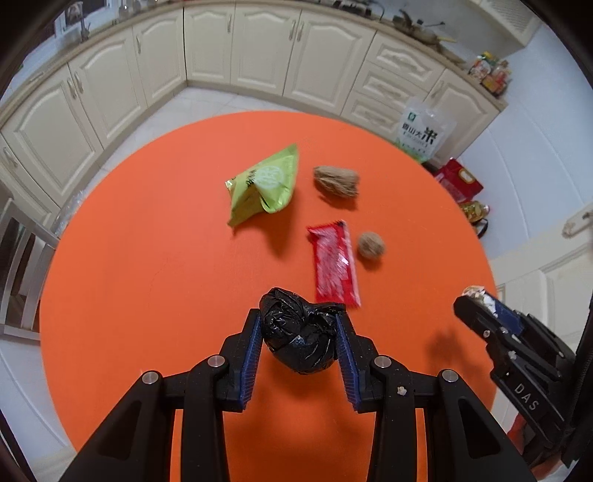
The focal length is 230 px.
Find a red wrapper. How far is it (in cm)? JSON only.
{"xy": [334, 263], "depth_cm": 20.3}
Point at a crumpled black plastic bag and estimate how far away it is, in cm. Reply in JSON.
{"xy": [298, 339], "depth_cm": 11.3}
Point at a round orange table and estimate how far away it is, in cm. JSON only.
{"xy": [148, 278], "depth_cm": 17.5}
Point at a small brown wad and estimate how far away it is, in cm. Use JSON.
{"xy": [371, 245], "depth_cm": 20.0}
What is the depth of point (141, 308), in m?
0.164
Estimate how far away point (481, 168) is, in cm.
88.6
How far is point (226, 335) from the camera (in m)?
0.172
